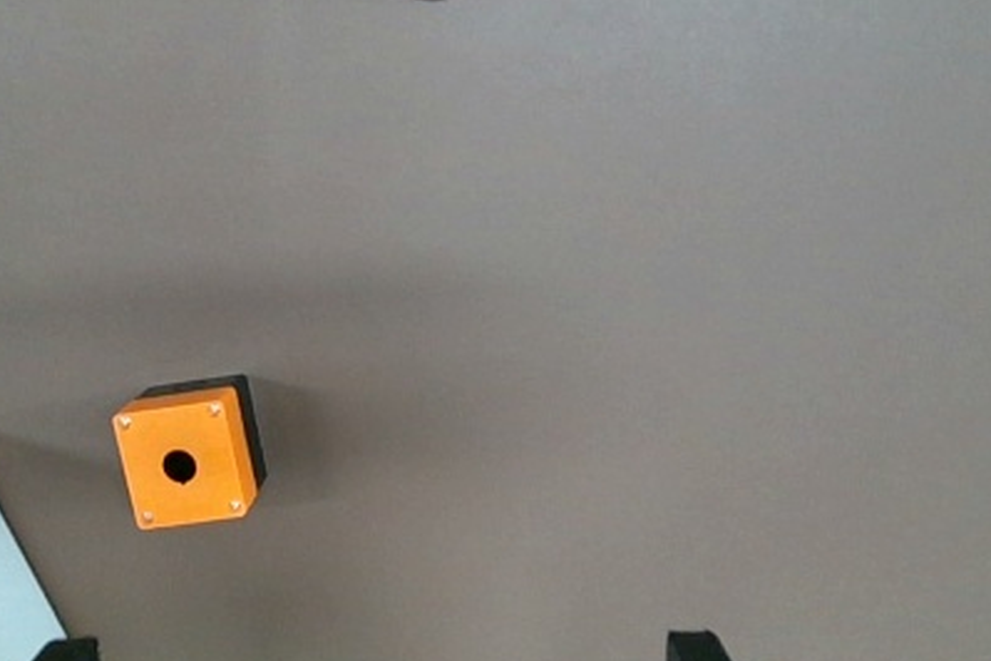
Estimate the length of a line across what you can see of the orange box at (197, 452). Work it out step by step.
Physical span ≈ 8.6 cm
Opposite edges: (126, 467), (260, 440)
Apparent span = √((260 - 126)² + (467 - 440)²) = 137 px
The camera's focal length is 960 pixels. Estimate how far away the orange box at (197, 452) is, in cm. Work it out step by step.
Distance = focal length × physical span / apparent span = 960 × 8.6 / 137 = 60.3 cm
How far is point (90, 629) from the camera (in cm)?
69.1
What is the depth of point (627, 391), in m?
0.641
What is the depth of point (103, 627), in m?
0.690
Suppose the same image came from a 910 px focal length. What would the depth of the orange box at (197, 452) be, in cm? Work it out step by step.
Distance = focal length × physical span / apparent span = 910 × 8.6 / 137 = 57.1 cm
